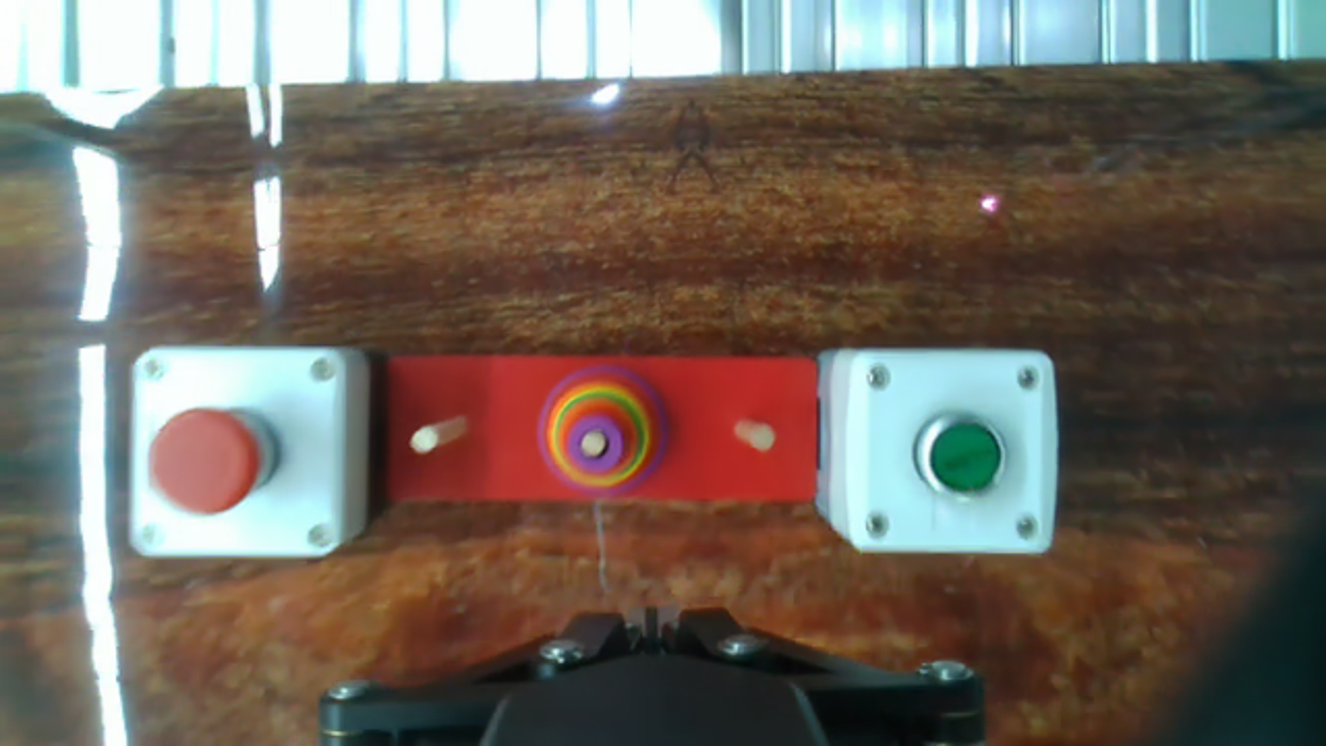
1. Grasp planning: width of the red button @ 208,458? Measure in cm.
3.3 centimeters
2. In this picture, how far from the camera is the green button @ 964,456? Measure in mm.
317 millimeters
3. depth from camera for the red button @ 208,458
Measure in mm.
298 millimeters
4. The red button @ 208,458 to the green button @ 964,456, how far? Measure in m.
0.246 meters
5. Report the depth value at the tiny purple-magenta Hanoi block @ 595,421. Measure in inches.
13.0 inches
